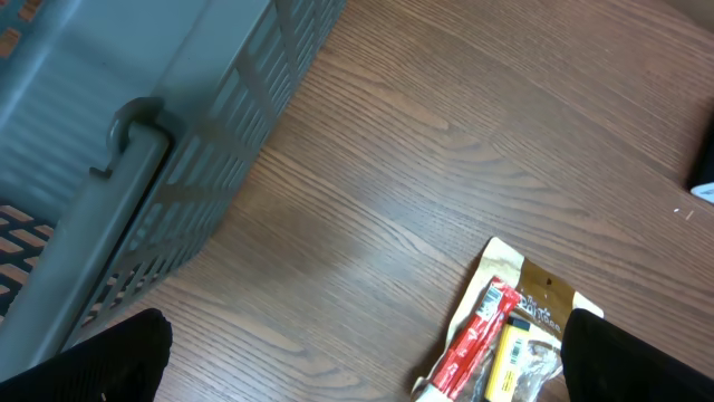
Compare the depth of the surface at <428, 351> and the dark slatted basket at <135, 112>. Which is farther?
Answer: The surface at <428, 351>.
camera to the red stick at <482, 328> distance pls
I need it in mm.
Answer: 365 millimetres.
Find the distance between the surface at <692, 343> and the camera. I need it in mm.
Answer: 413 millimetres.
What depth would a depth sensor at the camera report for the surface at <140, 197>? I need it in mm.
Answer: 134 millimetres.
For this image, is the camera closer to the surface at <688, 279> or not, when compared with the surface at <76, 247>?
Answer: No.
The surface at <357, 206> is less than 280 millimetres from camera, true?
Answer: No.
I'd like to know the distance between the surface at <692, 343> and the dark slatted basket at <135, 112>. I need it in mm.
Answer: 577 millimetres.
